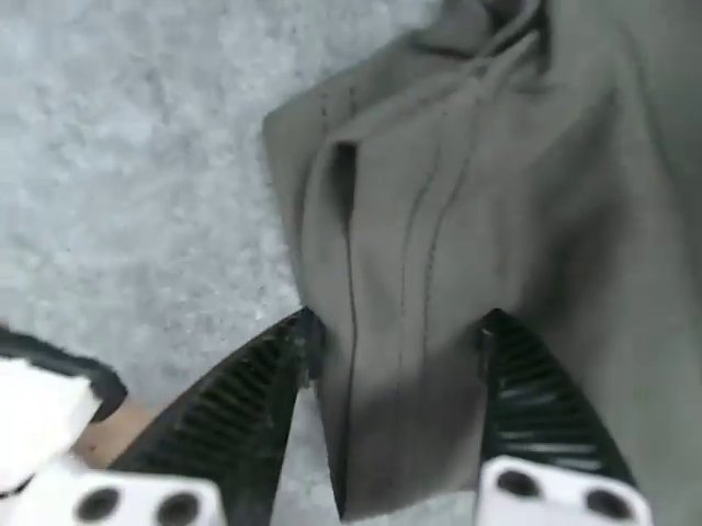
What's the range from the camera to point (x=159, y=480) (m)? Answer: 0.075
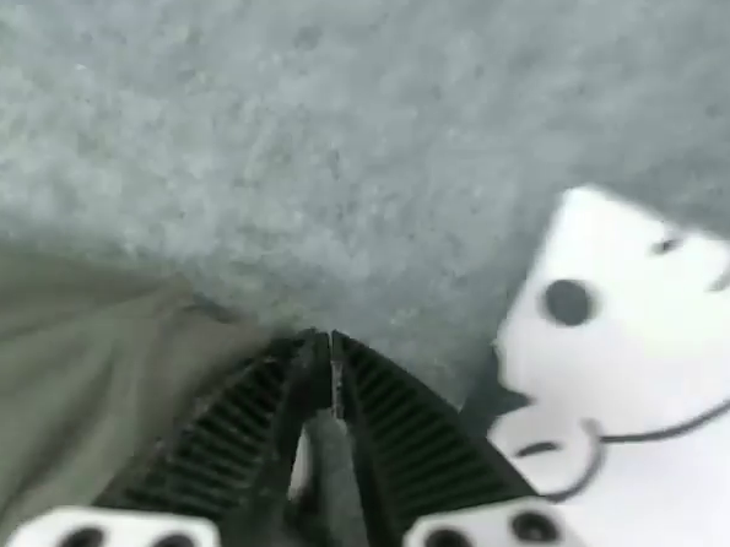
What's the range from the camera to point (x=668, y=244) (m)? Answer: 0.112
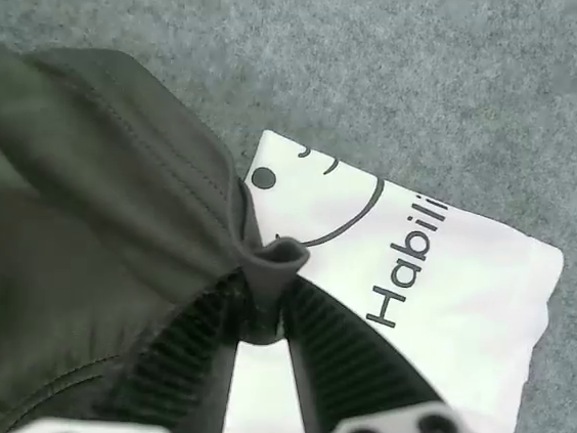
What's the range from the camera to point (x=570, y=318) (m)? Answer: 0.267
